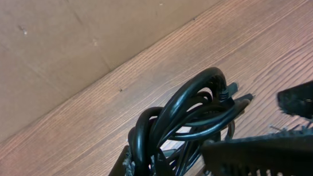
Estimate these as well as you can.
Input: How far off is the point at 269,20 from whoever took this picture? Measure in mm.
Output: 538
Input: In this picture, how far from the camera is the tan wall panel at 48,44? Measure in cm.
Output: 37.8
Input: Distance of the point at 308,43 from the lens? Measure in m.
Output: 0.486
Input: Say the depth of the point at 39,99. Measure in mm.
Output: 457
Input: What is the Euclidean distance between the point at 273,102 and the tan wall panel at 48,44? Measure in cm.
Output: 50.5
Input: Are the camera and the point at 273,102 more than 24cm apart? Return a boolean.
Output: True
